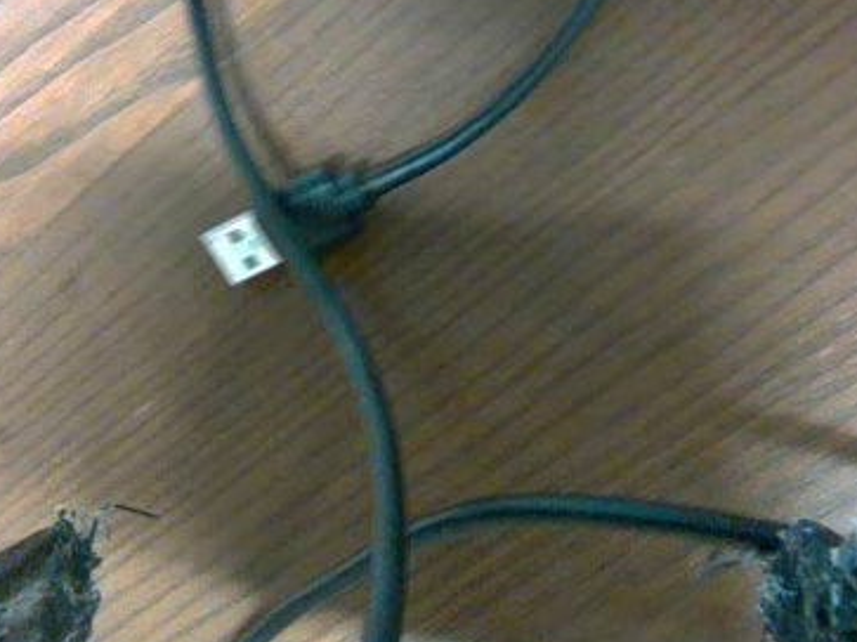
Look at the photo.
### Please report the distance between the fingertips and the white plug. Report lengths in centimetres.
8.9 cm

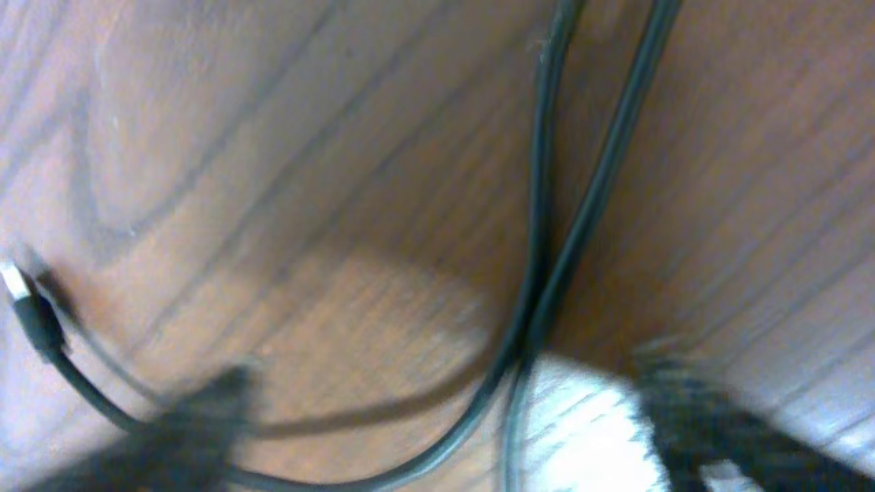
### Please report the distance between the fingertips and the black plug. Report lengths in centimetres.
15.3 cm

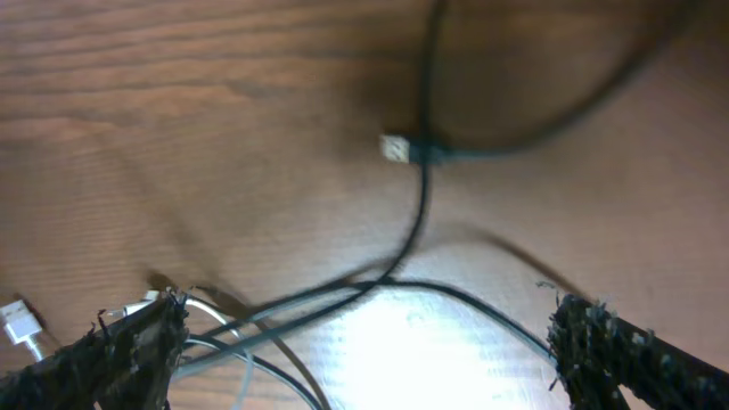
### Please report the distance between the fingertips and the white plug located at (24, 328). Report lengths in centimetres.
27.7 cm

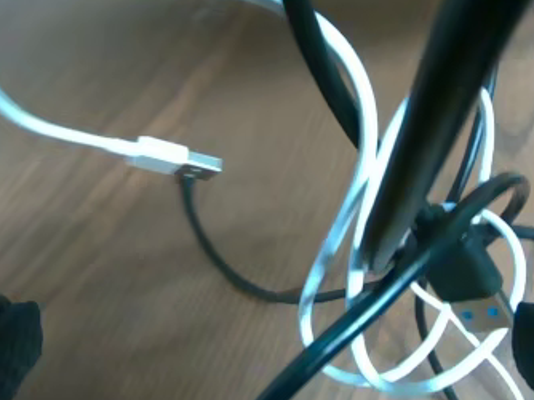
### Please report the distance between the fingertips and the black plug. Report lengths in centimetres.
9.9 cm

